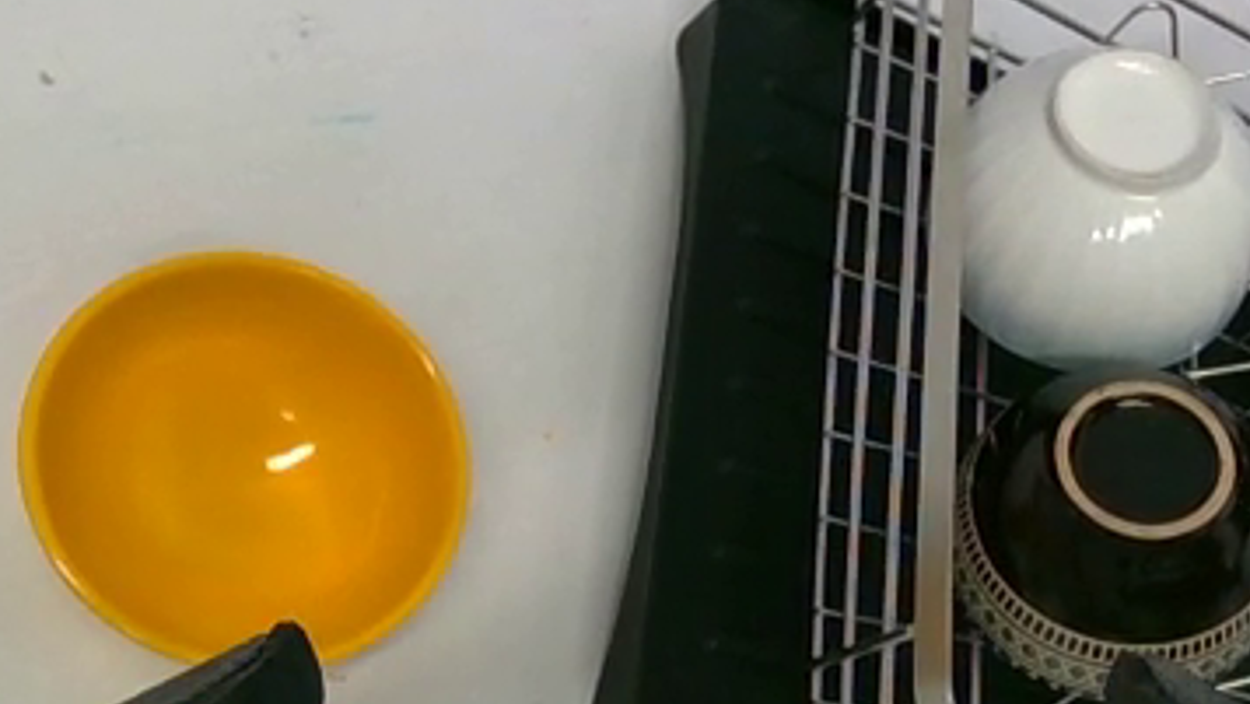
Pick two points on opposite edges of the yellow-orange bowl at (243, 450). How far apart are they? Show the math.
True size ≈ 11.1 cm
Edge pixels: (18, 452), (469, 462)
Size in pixels = sqrt((469 - 18)^2 + (462 - 452)^2) = 451 px
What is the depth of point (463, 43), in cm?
47.4
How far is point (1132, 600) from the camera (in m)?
0.402
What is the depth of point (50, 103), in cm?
39.7
